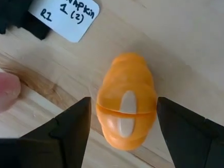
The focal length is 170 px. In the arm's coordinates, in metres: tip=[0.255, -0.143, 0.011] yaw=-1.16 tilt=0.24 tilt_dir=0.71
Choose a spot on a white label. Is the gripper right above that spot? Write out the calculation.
White label: at (69, 14)
Going straight down, the gripper lands at: (127, 105)
Gap right in the picture ≈ -0.045 m
Gap up in the picture ≈ 0.064 m
Picture right, in the arm's axes = (cos(yaw), sin(yaw)) = (cos(-1.16), sin(-1.16)) = (0.399, -0.917)
Picture up, in the arm's axes = (-sin(yaw), cos(yaw)) = (0.917, 0.399)
Move = gap right * picture right + gap up * picture up = -0.045 * (0.399, -0.917) + 0.064 * (0.917, 0.399) = (0.041, 0.067) m
New position = tip + move = (0.255, -0.143) + (0.041, 0.067) = (0.296, -0.076) m
Distance to move = sqrt(0.041^2 + 0.067^2) = 0.079 m
Lined up (within 0.02 m)? 0.079 >= 0.02, so no
